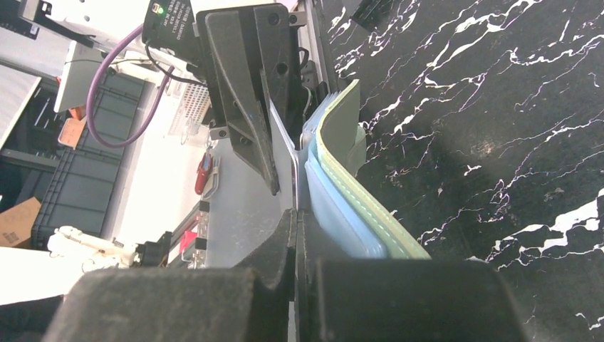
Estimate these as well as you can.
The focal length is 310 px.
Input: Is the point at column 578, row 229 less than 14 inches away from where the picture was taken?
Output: Yes
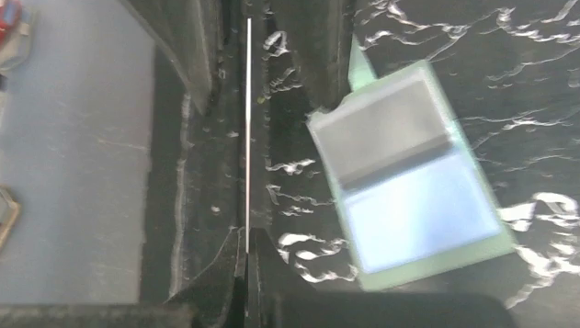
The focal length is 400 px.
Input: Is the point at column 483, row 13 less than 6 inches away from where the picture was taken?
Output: No
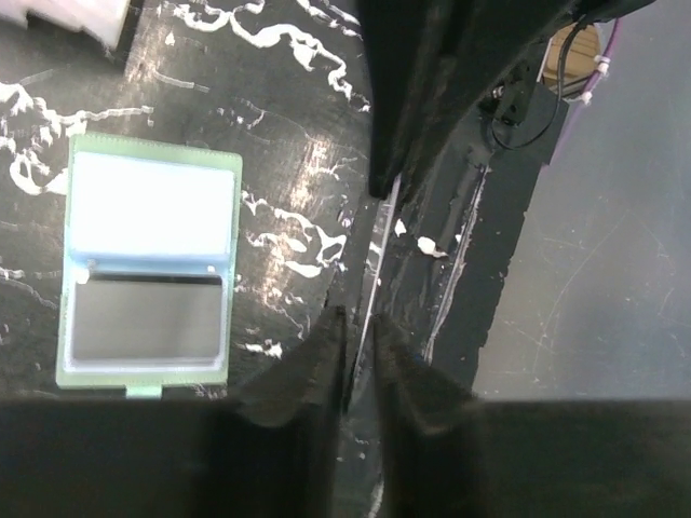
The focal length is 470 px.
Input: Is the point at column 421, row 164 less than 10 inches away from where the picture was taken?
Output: Yes
